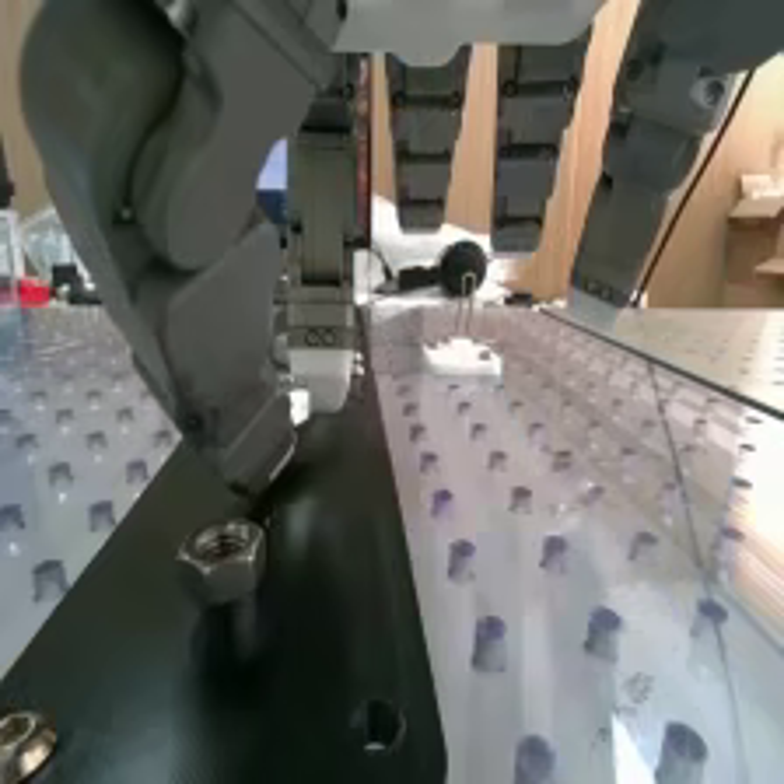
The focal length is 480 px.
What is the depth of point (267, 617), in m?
0.089
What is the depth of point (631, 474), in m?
0.162
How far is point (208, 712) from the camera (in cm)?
7.2
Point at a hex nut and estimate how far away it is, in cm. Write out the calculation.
Location: (218, 561)
Opposite edges: (180, 561), (264, 561)
Size in pixels = 264 - 180 = 84 px
Real size: about 1.3 cm
Distance from the camera = focal length * real size / size in pixels = 480 * 1.3 / 84 = 7.4 cm
